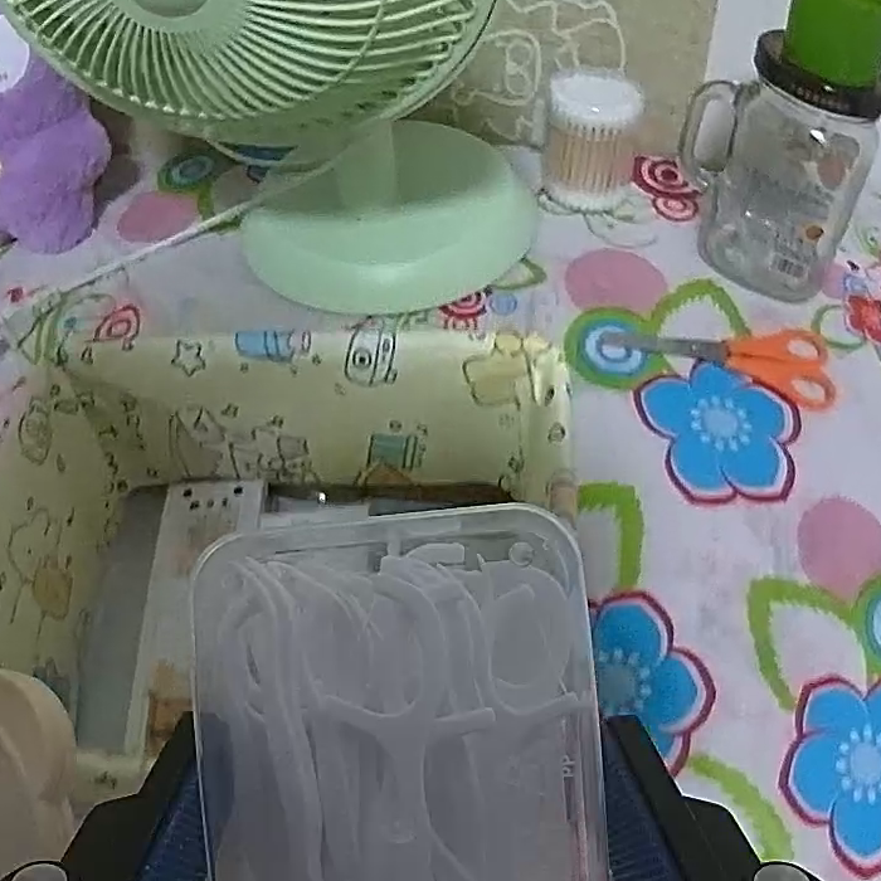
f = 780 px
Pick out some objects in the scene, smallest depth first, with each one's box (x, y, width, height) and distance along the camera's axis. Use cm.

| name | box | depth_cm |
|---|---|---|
| orange scissors | [607, 328, 230, 84] | 36.6 |
| cotton swab container | [542, 69, 102, 142] | 37.2 |

